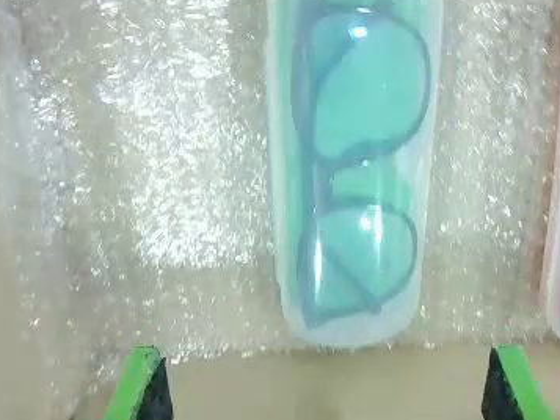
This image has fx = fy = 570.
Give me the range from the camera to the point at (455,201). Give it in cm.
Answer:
23.5 cm
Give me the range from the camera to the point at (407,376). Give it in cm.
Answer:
25.6 cm
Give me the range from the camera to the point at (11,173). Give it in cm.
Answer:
21.8 cm
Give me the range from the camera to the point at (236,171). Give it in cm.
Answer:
23.8 cm
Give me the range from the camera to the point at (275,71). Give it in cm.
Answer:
20.0 cm
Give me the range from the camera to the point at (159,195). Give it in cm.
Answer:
24.6 cm
